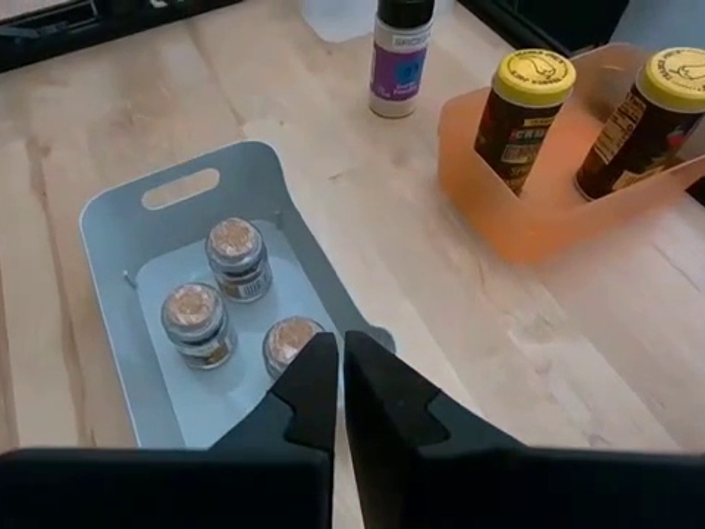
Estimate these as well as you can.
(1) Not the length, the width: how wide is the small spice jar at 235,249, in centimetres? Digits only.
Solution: 3.8
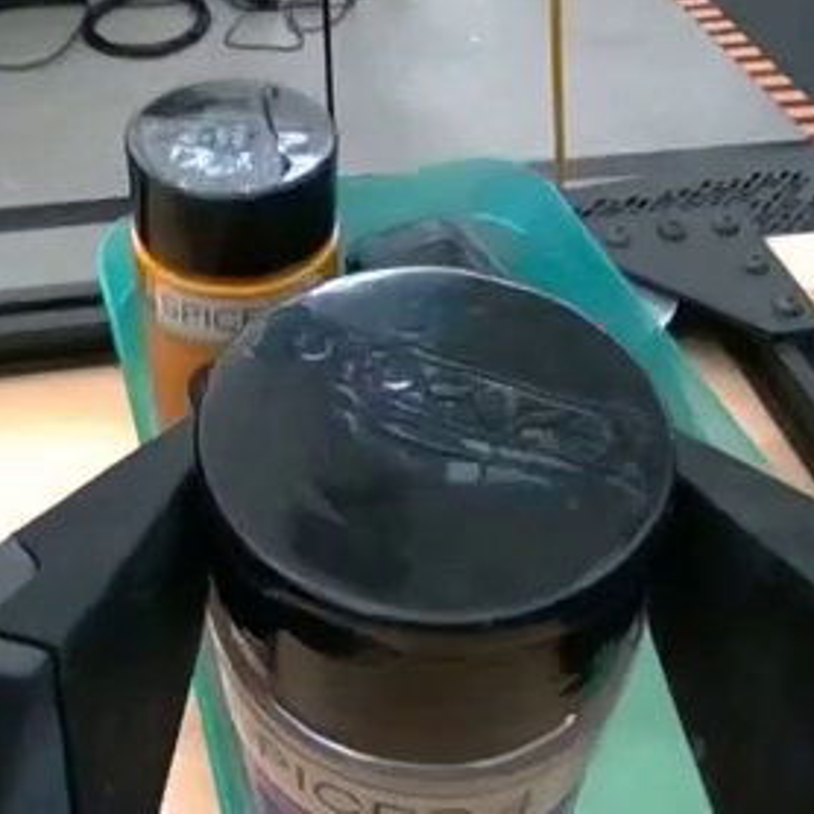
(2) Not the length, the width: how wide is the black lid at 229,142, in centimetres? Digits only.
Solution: 4.0
